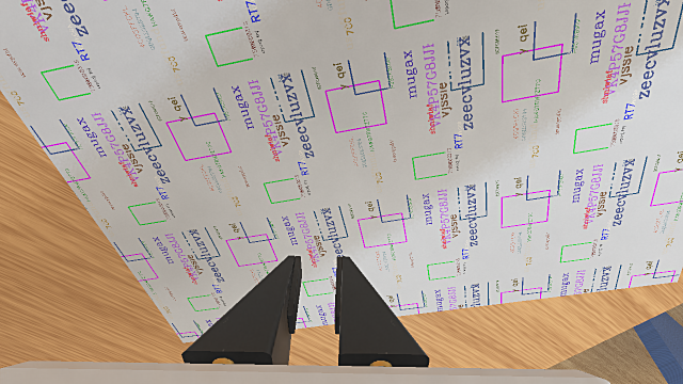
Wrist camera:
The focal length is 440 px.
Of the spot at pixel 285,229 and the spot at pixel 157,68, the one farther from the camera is the spot at pixel 285,229.
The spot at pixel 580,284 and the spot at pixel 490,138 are 12 cm apart.
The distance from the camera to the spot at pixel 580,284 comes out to 25 cm.
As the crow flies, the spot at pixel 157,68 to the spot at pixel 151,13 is 2 cm.
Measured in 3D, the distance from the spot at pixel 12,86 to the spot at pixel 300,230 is 14 cm.
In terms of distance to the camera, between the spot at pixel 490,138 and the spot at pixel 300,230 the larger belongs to the spot at pixel 300,230.
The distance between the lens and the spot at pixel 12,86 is 18 cm.
